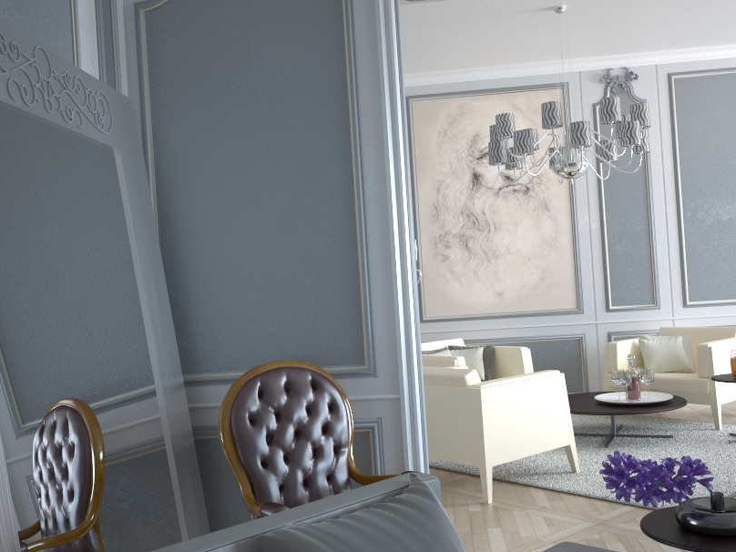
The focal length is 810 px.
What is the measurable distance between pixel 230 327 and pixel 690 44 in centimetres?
479

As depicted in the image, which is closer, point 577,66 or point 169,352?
point 169,352

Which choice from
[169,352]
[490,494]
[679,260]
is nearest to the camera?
[169,352]

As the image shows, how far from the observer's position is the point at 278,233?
2964mm

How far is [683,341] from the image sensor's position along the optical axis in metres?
5.88

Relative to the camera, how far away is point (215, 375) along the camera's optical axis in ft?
9.76

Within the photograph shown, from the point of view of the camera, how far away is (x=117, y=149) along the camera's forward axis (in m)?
2.69

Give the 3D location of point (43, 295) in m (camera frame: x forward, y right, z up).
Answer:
(2.01, -0.82, -0.05)

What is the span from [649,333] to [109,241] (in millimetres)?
4957

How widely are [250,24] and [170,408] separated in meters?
1.42

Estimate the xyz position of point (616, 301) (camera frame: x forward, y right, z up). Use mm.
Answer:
(6424, 1958, -198)

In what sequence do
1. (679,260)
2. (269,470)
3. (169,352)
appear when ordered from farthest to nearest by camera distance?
(679,260) → (169,352) → (269,470)

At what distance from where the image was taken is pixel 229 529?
1342 mm

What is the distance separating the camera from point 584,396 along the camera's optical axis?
5.42 m

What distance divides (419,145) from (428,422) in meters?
3.01

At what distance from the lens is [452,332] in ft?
21.4

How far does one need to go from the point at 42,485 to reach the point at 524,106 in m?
5.39

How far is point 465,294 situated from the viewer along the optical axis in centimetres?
652

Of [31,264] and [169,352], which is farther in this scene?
[169,352]

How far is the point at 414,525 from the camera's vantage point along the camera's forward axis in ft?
4.66

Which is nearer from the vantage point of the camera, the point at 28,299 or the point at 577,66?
the point at 28,299

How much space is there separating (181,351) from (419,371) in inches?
35.0

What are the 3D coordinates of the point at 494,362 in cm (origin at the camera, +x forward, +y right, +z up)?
(601, 93, -64)
